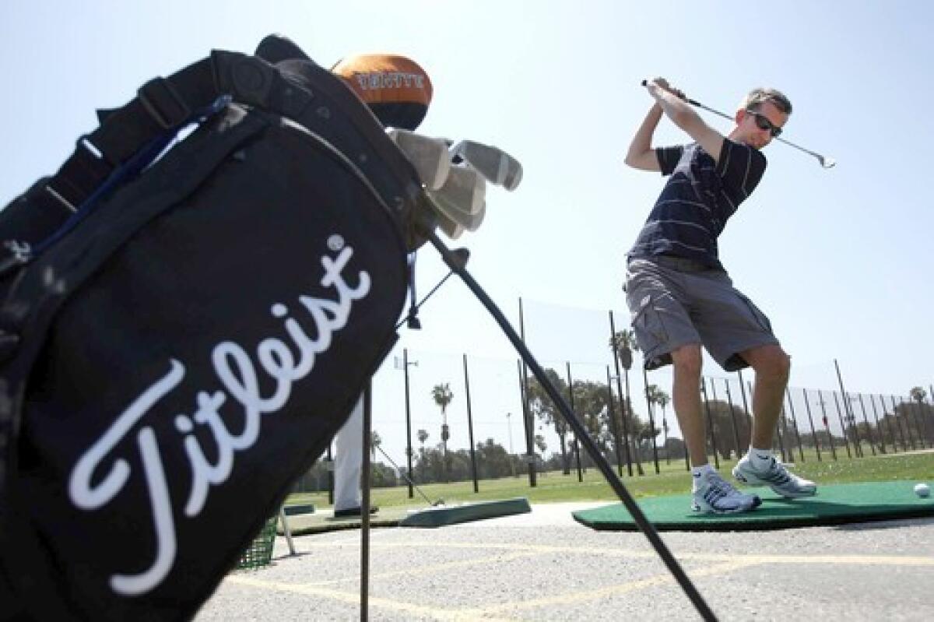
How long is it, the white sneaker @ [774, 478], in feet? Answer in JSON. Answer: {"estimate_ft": 1}
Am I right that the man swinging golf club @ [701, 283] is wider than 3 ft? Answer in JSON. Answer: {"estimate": false}
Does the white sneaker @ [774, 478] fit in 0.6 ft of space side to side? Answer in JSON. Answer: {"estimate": true}
